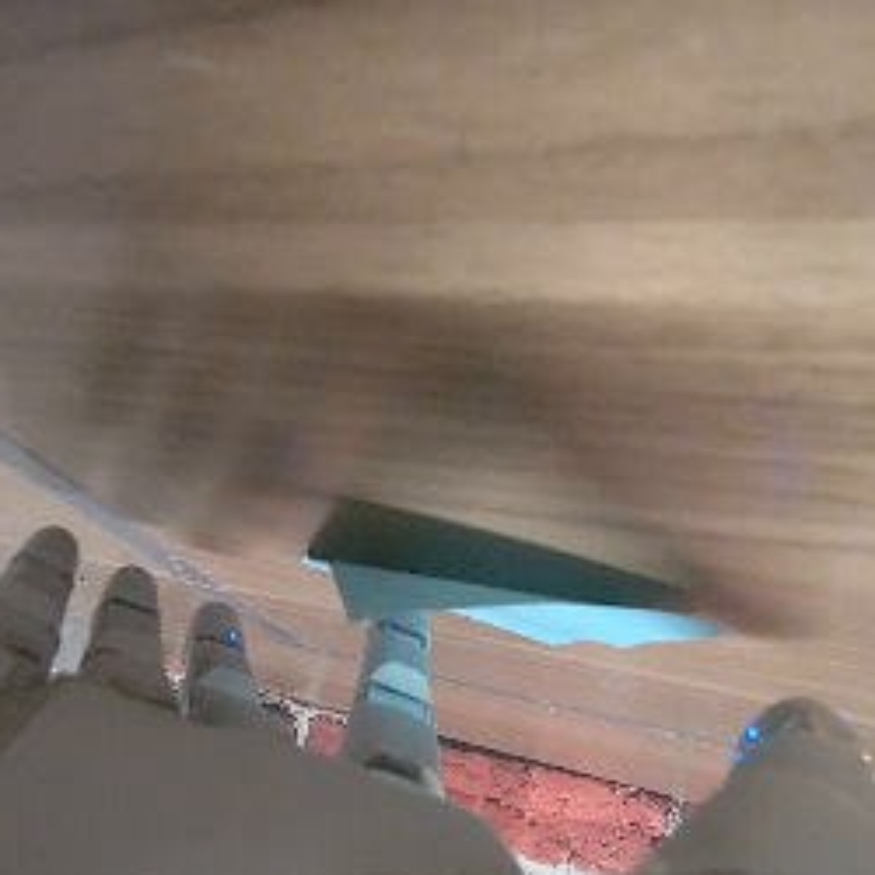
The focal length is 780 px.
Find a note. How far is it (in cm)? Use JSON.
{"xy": [502, 575], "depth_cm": 17.1}
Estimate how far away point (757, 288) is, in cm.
7.1
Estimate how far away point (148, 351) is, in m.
0.12
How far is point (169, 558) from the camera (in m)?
0.26
